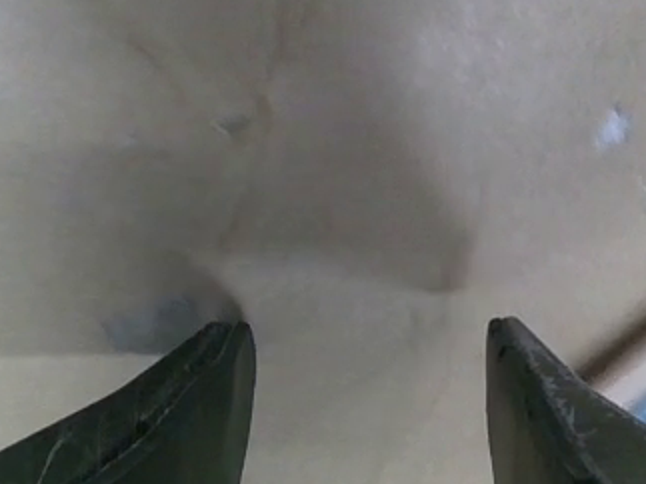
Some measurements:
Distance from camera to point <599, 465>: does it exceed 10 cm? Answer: no
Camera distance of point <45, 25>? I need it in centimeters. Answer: 11.5 cm, roughly.
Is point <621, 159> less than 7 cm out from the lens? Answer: no
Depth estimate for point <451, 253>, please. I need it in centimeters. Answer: The depth is 15.2 cm.
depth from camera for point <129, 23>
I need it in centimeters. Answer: Somewhere near 11.7 cm.
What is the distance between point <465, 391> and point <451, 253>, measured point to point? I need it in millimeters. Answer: About 37 mm, straight-line.
